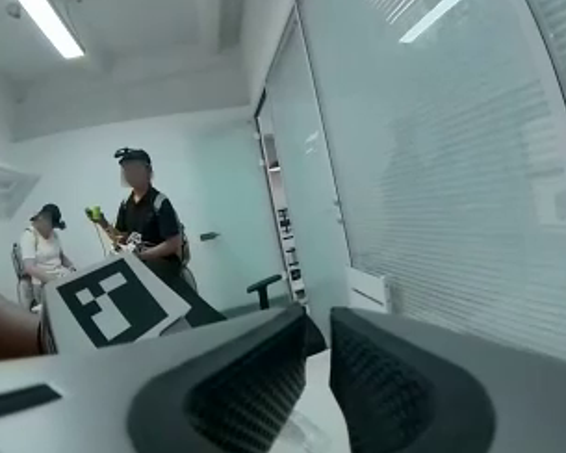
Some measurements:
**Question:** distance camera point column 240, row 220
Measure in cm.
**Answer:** 314.1 cm

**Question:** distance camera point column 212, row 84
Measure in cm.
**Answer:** 305.3 cm

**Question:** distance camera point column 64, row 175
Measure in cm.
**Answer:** 277.6 cm

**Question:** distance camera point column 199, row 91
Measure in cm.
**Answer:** 302.7 cm

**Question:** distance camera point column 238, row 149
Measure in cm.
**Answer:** 312.5 cm

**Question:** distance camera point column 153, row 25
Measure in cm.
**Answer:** 247.5 cm

